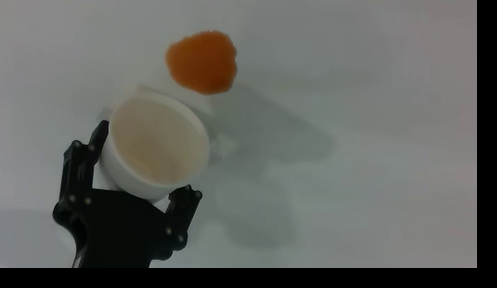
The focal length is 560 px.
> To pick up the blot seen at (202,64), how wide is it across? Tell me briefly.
About 4.8 cm, judging by the image.
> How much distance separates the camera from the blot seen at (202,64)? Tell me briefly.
Around 38.5 cm.
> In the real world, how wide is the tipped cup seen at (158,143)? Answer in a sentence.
My estimate is 7.3 cm.
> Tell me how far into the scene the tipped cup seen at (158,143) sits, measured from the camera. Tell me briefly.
About 40.2 cm from the camera.
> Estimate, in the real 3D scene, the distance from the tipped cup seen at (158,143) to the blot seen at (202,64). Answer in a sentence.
I'd say 6.6 cm.
